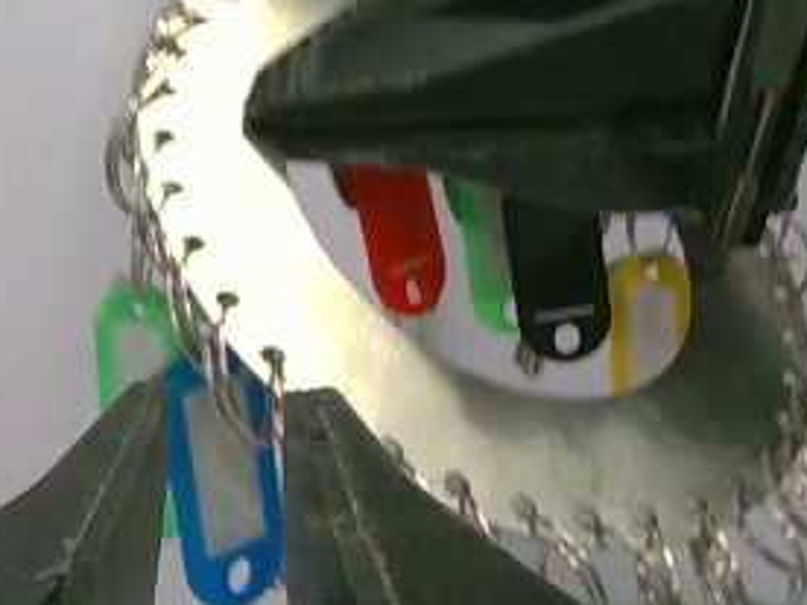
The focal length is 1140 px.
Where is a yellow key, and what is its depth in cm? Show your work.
Pixel: (644, 314)
Edges: (613, 320), (689, 322)
Span in the image = sqrt((689 - 613)**2 + (322 - 320)**2) = 76 px
Actual span ~ 1.4 cm
Depth = focal length * actual span / span in the image = 1140 * 1.4 / 76 = 21.0 cm
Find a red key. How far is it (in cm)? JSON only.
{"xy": [399, 238], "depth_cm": 21.2}
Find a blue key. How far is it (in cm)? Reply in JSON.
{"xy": [226, 498], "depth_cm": 18.0}
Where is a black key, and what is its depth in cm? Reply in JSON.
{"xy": [559, 282], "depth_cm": 22.7}
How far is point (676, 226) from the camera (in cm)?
21.8
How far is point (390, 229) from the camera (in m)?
0.21
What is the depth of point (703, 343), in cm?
20.9
